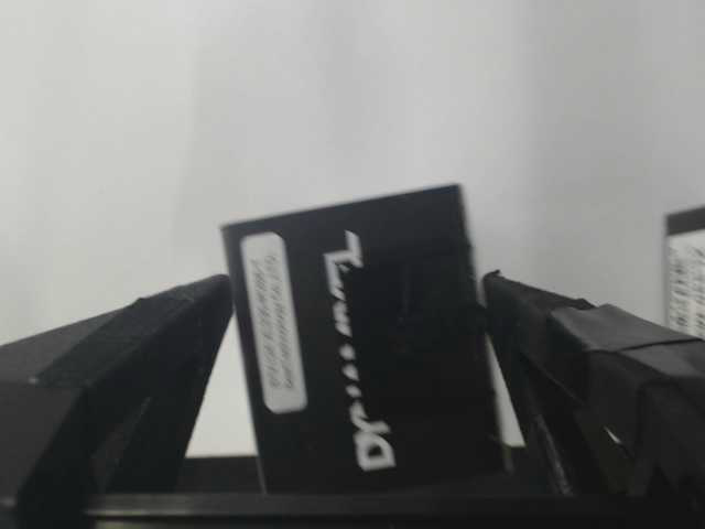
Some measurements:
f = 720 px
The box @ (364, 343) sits 14.7 cm from the camera.
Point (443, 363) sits 14.6 cm from the camera.
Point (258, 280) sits 14.8 cm from the camera.
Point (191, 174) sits 20.7 cm from the camera.
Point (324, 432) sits 14.8 cm from the camera.
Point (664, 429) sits 8.1 cm from the camera.
